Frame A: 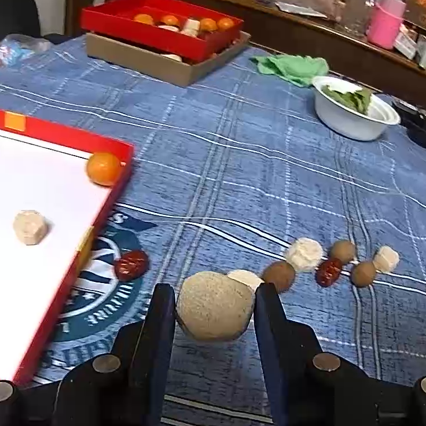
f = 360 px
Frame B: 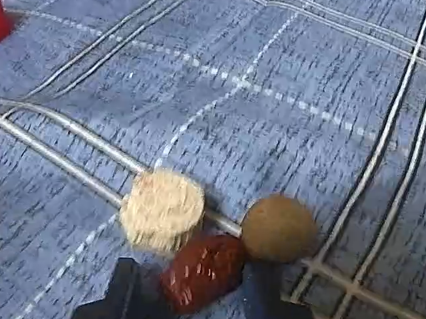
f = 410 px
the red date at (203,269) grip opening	20 mm.
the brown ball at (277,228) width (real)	25 mm.
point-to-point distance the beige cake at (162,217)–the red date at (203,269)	21 mm.
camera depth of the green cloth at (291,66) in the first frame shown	648 mm.
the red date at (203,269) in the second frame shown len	29 mm.
